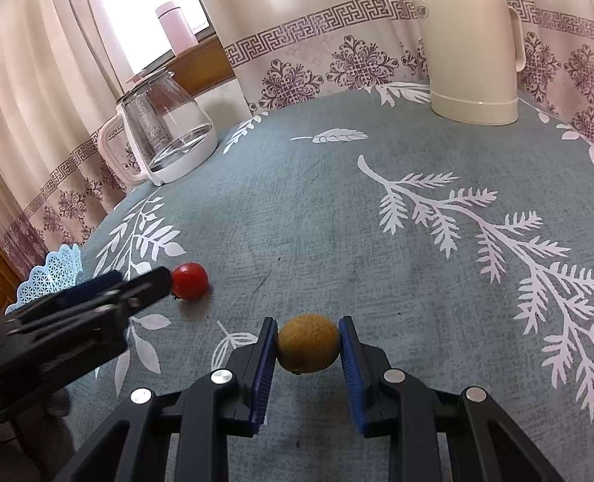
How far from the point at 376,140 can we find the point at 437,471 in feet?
0.94

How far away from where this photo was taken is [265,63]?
464mm

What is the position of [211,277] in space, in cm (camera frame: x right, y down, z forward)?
(-6.9, 2.8, 21.0)

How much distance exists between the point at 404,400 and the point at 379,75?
553 millimetres

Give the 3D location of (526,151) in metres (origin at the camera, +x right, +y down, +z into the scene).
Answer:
(0.221, -0.092, 0.184)

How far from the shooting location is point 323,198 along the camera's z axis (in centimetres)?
22.7

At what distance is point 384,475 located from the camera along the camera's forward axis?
77mm

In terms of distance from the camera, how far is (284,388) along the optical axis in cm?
12.4

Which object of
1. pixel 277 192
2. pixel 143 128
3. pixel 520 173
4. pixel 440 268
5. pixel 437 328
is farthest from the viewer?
pixel 143 128

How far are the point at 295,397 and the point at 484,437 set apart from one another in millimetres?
95

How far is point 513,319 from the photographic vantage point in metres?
0.10

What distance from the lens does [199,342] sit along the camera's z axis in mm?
165

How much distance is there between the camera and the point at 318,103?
43.9 centimetres

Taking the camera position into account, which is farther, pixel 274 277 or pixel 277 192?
pixel 277 192

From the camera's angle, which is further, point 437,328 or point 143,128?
point 143,128

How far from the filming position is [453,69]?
0.750ft

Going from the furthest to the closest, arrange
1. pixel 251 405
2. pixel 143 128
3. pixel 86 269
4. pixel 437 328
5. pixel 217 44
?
pixel 217 44 → pixel 143 128 → pixel 86 269 → pixel 437 328 → pixel 251 405

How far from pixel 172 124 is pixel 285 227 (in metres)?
0.35

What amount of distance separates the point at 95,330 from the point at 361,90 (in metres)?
0.49

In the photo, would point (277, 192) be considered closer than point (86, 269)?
Yes

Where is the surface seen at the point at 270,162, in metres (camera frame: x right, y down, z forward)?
(-0.031, -0.093, 0.313)

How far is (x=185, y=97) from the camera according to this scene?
40.4 centimetres

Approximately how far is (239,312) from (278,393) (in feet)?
0.21
